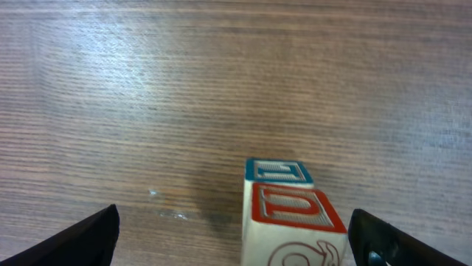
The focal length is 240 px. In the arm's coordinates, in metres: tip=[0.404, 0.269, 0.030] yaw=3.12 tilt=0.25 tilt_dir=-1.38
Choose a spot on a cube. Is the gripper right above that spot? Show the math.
Cube: at (296, 236)
Where the gripper would land: (237, 180)
Gap right in the image ≈ 0.020 m
Gap up in the image ≈ 0.009 m, ignoring height (the point only appears below the landing spot because of the viewpoint)
Image right, in the arm's axes = (cos(yaw), sin(yaw)) = (cos(3.12), sin(3.12)) = (-1.000, 0.022)
Image up, in the arm's axes = (-sin(yaw), cos(yaw)) = (-0.022, -1.000)
Move = gap right × image right + gap up × image up = 0.020 × (-1.000, 0.022) + 0.009 × (-0.022, -1.000) = (-0.020, -0.009) m
New position = tip + move = (0.404, 0.269) + (-0.020, -0.009) = (0.384, 0.260) m
Distance to move = √((-0.020)² + (-0.009)²) = 0.022 m
Lined up (within 0.02 m)? 0.022 ≥ 0.02, so no
